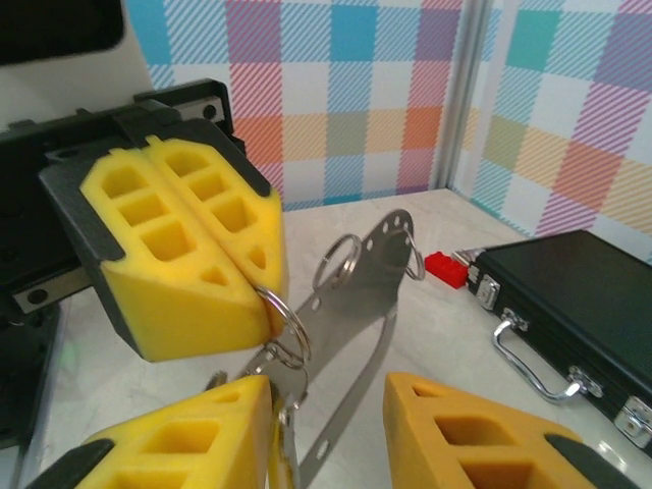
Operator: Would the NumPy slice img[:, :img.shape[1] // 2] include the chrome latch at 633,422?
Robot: no
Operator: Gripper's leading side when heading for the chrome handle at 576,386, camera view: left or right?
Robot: right
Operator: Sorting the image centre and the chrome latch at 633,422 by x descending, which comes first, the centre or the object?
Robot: the object
